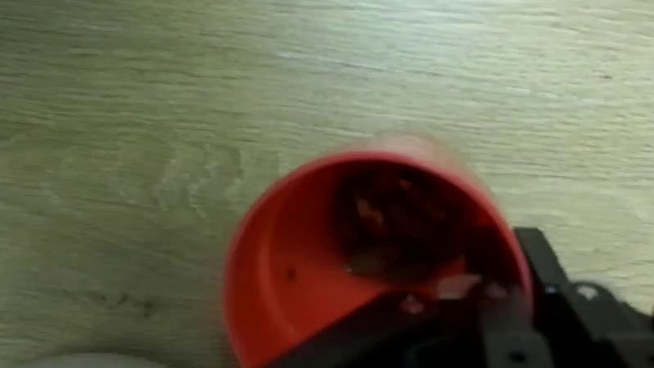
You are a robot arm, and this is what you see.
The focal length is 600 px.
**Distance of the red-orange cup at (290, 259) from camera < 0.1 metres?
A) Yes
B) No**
B) No

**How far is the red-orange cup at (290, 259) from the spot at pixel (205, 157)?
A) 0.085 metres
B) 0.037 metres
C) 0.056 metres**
A) 0.085 metres

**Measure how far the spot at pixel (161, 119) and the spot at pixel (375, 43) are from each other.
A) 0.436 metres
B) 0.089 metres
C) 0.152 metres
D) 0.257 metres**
B) 0.089 metres

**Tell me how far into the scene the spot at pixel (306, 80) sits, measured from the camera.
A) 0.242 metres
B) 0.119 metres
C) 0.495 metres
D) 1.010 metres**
A) 0.242 metres

